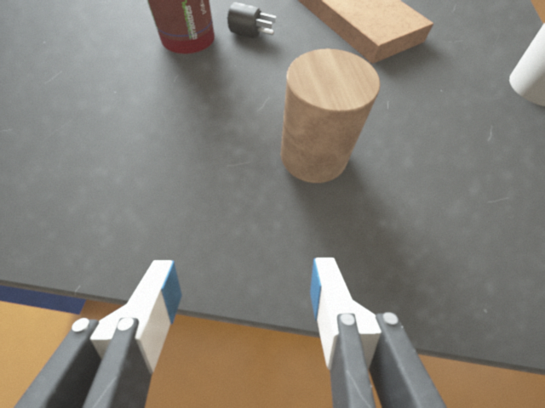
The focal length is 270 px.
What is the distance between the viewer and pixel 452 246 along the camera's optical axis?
208mm

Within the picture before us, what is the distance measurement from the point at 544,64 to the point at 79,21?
0.501 m

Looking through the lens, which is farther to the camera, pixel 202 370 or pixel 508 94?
pixel 202 370

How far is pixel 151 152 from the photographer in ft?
0.795

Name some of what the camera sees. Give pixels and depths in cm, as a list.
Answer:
- cylinder (325, 112): 16.3 cm
- box (372, 25): 30.4 cm
- plug (249, 20): 30.1 cm

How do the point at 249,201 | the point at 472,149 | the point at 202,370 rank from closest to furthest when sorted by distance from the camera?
the point at 249,201 → the point at 472,149 → the point at 202,370

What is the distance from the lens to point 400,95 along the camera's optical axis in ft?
0.933

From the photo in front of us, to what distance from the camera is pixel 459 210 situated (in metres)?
0.223

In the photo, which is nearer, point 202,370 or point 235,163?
point 235,163

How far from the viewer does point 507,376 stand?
0.711 metres

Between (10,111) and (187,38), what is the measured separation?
185 millimetres

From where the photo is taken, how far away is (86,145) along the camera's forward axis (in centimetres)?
24.4

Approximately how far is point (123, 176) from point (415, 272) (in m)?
0.242

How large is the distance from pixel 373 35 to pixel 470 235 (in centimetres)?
22.7

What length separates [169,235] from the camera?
20.7 centimetres

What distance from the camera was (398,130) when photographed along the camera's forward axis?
0.859ft

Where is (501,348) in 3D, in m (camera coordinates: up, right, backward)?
(-0.093, 0.148, -0.177)

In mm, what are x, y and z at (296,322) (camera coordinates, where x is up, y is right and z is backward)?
(-78, 16, -181)
